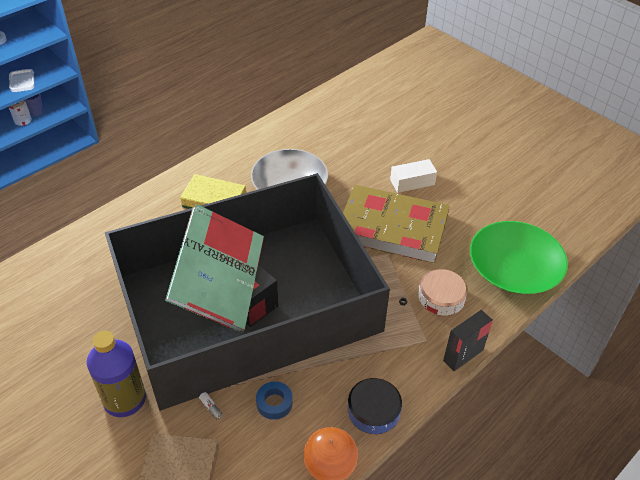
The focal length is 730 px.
Between the roll of tape and the sponge at (208, 191), which is further from where the shot was taken? sponge
Do you know how wide the can at (374, 406) is in inches? Number only. 3.3
Tell me how wide the roll of tape is. Report lengths in inches. Number only. 2.3
